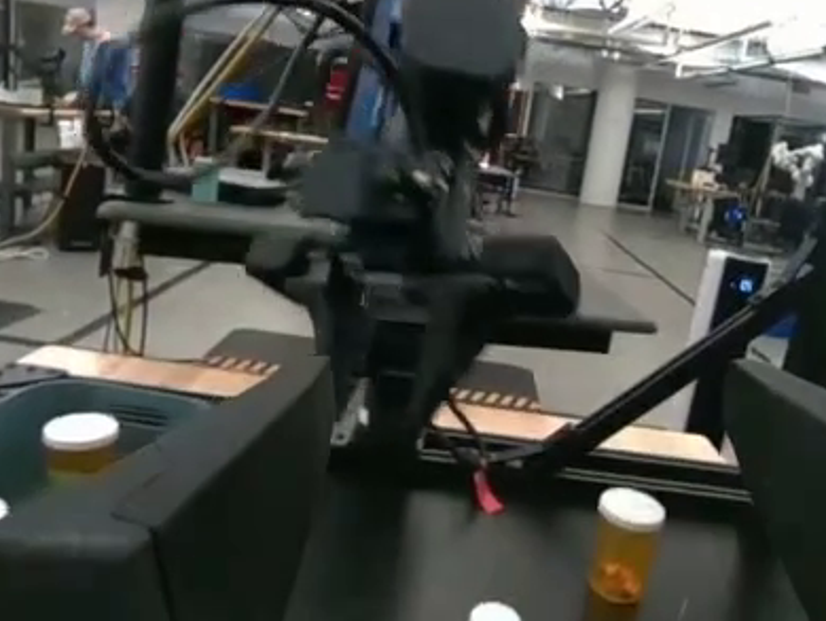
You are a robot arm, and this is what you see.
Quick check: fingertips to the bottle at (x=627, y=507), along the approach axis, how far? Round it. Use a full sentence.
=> The remaining forward travel before the fingers are even with the bottle at (x=627, y=507) is 30 cm.
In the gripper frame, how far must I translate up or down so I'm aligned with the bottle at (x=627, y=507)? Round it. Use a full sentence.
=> From the hand camera's perspective, the bottle at (x=627, y=507) is offset from the gripper centerline by 27 cm down.
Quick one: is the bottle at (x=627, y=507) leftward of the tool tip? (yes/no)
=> no
